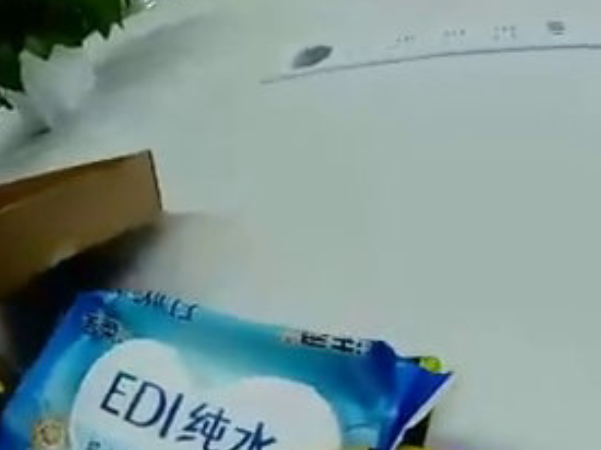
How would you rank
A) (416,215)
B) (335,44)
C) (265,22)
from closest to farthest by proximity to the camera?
(416,215) < (335,44) < (265,22)

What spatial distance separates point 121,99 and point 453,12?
0.413 meters

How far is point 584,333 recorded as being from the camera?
0.144 m

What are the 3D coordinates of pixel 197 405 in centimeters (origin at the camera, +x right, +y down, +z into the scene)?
(-3.5, 5.8, 14.1)

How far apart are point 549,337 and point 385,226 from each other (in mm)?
97

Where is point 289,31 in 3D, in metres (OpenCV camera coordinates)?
(-0.018, -0.213, 0.479)

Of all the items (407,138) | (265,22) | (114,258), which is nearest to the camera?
(407,138)

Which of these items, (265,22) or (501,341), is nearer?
(501,341)

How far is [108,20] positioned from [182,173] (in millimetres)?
410

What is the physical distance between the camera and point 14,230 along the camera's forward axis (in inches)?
7.35

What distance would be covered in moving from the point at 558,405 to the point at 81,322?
19.2 centimetres

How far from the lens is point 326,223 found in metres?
0.239

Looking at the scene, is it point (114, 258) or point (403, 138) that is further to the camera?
point (114, 258)

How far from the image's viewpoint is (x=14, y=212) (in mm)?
186

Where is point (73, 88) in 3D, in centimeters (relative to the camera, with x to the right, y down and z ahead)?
(-35.6, -20.8, 62.8)

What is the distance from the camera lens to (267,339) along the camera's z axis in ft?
0.494

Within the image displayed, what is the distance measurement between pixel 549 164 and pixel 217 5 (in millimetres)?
688

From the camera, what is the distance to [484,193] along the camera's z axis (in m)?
0.211

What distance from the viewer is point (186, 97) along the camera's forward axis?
0.453 meters

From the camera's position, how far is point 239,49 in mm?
500

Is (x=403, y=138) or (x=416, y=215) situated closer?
(x=416, y=215)

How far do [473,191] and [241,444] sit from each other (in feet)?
0.521

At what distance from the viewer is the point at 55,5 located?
50.8 centimetres
